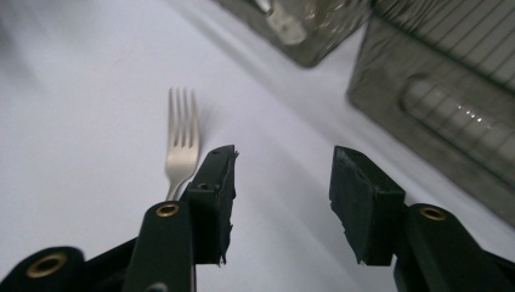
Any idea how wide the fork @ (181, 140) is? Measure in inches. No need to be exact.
1 inch
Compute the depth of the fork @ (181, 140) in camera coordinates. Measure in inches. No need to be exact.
7 inches
